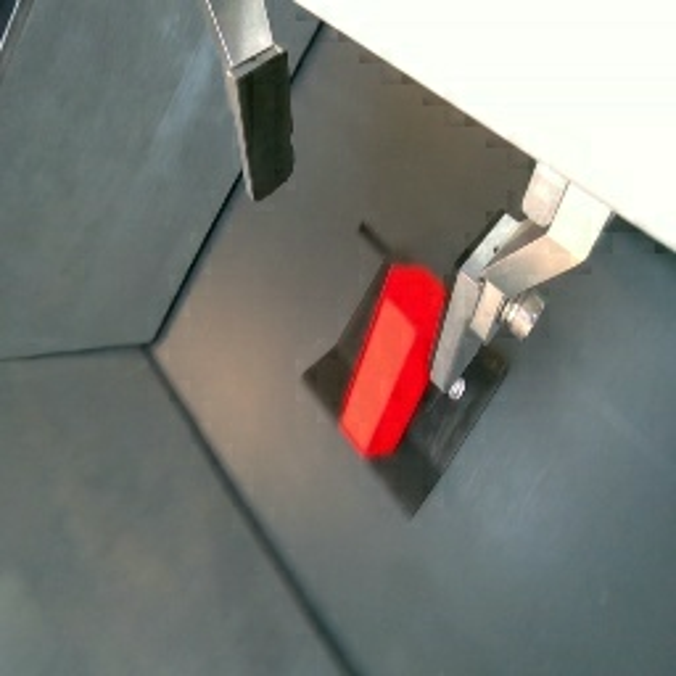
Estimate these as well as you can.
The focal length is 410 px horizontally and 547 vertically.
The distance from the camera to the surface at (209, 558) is 36.1cm.
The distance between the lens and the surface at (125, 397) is 42.5cm.
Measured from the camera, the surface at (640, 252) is 28.2cm away.
